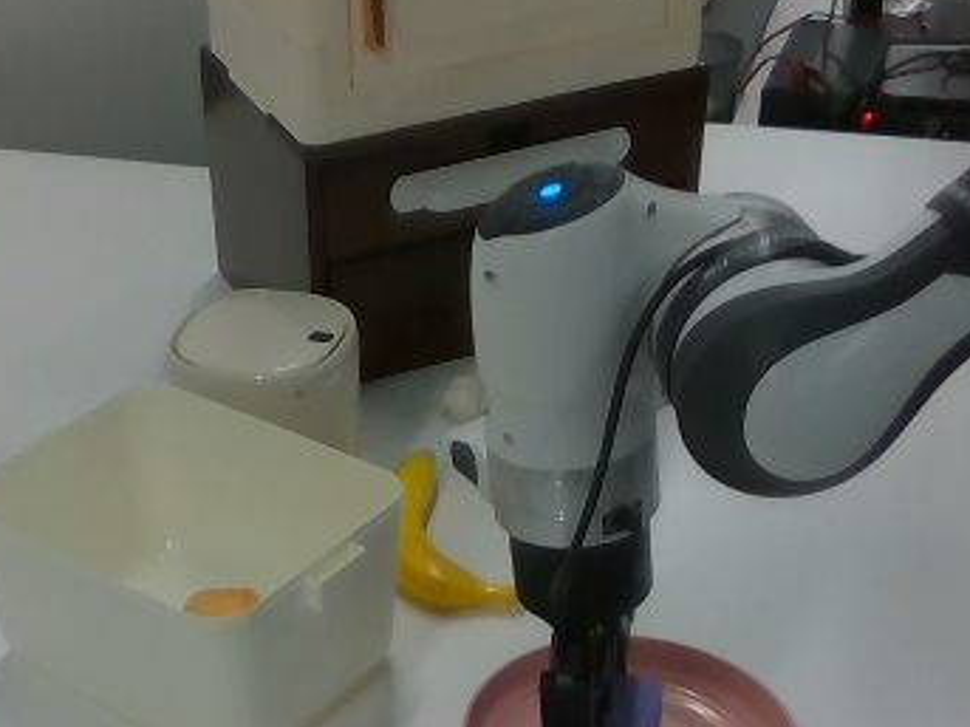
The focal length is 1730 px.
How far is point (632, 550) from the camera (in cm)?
89.0
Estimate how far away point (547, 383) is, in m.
0.82
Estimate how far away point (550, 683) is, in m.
0.90
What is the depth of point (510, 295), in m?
0.81
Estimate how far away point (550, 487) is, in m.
0.86
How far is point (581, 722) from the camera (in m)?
0.90
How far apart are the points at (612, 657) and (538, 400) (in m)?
0.17
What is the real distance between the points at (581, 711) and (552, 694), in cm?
1.7
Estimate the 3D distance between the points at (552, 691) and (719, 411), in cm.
20.6
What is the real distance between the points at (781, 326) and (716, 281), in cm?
5.6
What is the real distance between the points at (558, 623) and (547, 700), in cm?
4.1
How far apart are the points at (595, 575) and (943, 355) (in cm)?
21.4
